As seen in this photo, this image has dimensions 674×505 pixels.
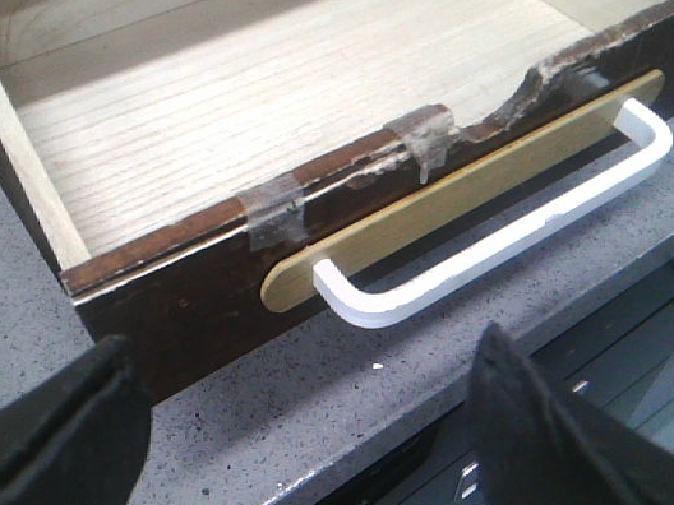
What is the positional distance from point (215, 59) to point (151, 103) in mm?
48

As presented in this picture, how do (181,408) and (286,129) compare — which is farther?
(181,408)

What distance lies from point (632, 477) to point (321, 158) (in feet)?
0.469

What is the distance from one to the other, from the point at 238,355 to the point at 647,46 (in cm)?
20.0

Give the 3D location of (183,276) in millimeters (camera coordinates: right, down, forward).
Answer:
(-46, 7, 187)

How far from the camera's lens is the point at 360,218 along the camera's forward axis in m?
0.218

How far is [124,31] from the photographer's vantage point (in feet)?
1.188

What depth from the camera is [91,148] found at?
30.7cm

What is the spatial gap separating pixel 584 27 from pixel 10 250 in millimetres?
394

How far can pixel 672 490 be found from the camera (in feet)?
0.233

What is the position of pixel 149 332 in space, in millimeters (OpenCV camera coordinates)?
(-59, 25, 197)

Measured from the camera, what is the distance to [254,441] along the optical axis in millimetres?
333

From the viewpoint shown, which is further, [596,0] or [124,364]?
[596,0]

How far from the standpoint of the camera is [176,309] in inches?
7.75

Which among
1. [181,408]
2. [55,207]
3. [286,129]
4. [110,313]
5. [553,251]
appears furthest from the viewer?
[553,251]

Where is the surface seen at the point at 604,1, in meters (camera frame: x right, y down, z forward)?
(0.145, -0.137, 0.348)

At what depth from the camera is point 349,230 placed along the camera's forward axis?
0.710 ft

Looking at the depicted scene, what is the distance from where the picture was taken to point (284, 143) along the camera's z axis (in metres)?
0.305

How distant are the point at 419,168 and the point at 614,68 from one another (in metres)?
0.095

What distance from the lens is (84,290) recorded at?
170 millimetres

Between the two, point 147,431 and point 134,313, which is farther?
point 134,313

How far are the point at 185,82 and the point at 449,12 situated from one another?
162mm

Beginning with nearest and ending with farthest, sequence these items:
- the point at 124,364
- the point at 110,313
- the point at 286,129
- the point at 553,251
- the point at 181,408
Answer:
the point at 124,364, the point at 110,313, the point at 286,129, the point at 181,408, the point at 553,251
